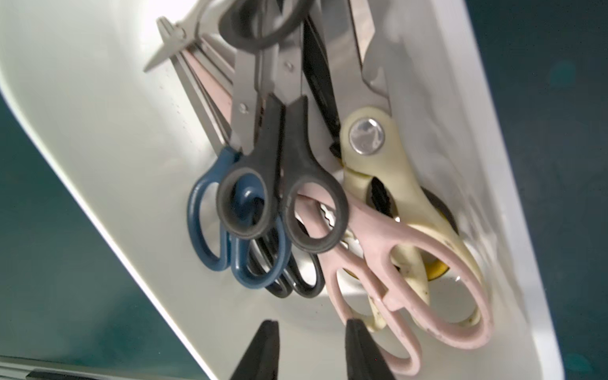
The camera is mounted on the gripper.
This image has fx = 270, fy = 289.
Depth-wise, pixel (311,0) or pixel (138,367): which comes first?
pixel (311,0)
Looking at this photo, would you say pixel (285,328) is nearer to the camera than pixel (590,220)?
no
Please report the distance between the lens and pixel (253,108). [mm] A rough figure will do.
129 mm
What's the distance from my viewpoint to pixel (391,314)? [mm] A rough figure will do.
130 mm
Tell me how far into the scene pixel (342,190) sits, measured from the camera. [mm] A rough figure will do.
116 mm
